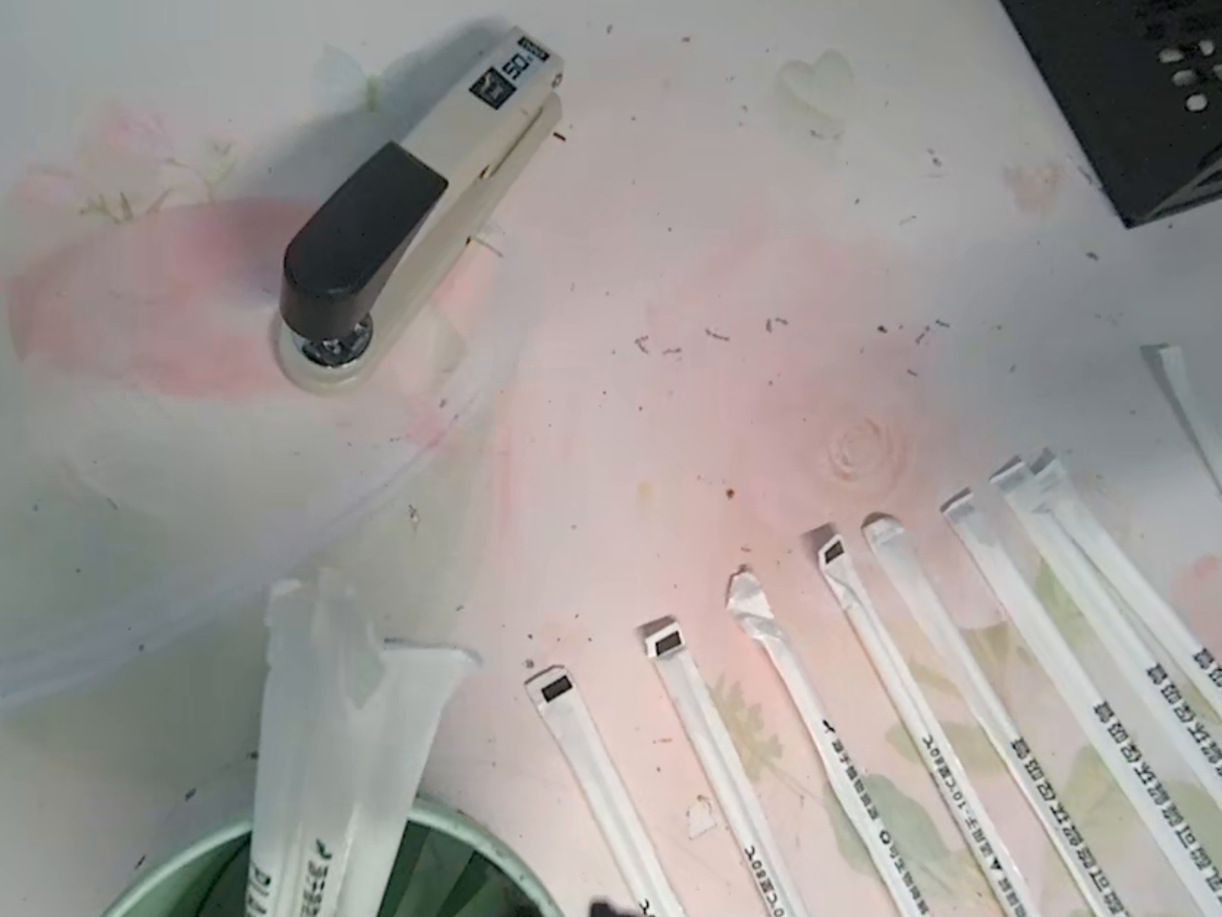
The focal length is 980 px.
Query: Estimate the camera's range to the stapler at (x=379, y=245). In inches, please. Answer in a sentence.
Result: The camera sees the stapler at (x=379, y=245) at a depth of 12.5 inches.
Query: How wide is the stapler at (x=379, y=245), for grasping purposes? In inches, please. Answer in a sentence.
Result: The width of the stapler at (x=379, y=245) is 1.9 inches.
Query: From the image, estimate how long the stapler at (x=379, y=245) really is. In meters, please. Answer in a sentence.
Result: Taking its longest dimension, the stapler at (x=379, y=245) measures about 0.148 meters.
